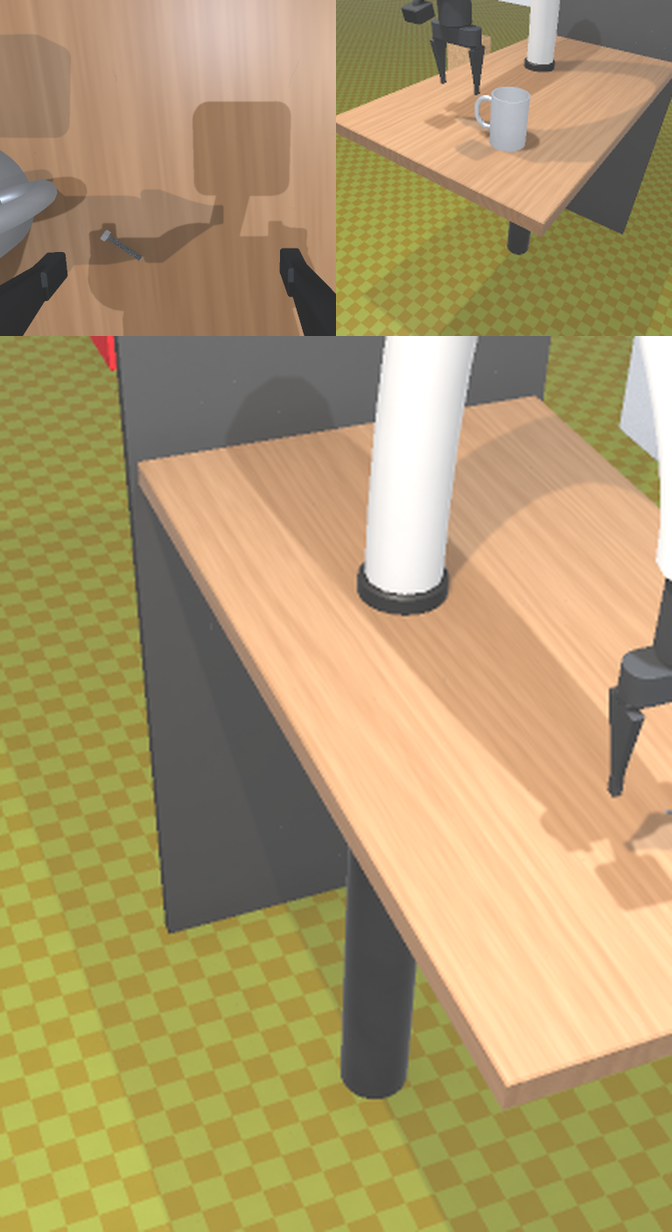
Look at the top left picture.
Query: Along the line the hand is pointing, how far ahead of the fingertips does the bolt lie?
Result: 0.070 metres
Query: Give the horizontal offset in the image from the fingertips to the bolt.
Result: 0.039 metres left
